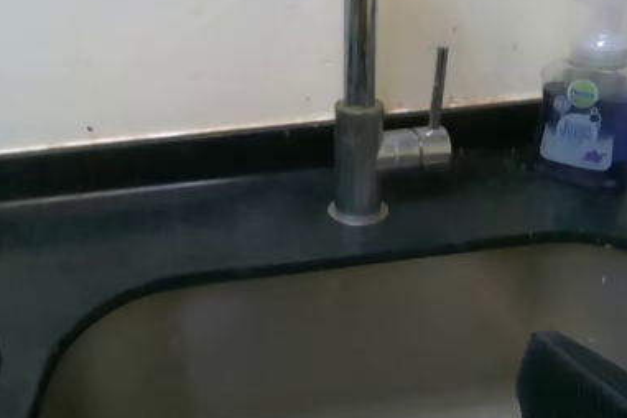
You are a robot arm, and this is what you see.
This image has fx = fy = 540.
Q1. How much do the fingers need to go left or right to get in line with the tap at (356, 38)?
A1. right 0.056 m

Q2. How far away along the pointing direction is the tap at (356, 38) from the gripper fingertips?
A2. 0.366 m

